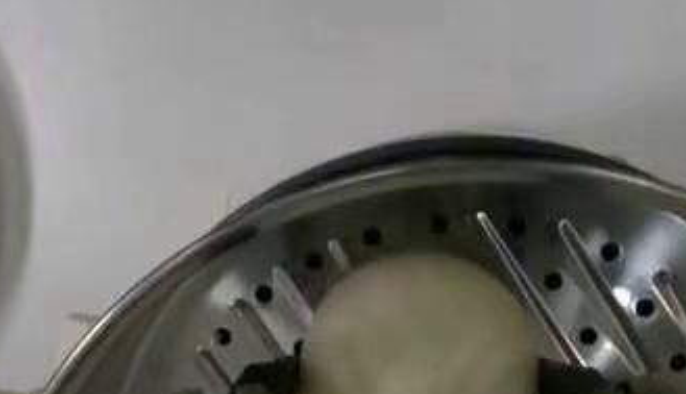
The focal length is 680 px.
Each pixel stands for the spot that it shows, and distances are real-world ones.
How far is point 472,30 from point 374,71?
59 millimetres

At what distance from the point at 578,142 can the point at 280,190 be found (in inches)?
9.72

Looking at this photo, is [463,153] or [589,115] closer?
[463,153]

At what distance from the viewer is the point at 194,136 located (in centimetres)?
40.0

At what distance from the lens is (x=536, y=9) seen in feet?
1.226

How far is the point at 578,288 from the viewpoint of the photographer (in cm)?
24.6

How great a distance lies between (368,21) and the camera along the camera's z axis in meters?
0.383

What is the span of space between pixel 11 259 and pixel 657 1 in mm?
403

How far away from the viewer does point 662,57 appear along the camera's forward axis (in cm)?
37.0

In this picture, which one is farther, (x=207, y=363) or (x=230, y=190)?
(x=230, y=190)

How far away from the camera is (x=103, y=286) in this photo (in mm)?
417

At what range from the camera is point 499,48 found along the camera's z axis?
0.378 metres

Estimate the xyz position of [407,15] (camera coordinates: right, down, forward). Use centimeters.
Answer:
(3.6, -10.1, 38.1)

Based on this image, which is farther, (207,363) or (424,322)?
(207,363)

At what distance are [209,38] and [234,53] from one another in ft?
0.053

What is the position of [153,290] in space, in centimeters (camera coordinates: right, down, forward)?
(-5.0, 2.5, 18.5)

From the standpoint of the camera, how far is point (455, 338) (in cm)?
21.5

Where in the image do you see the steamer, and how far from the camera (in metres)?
(130, 388), 0.262 metres
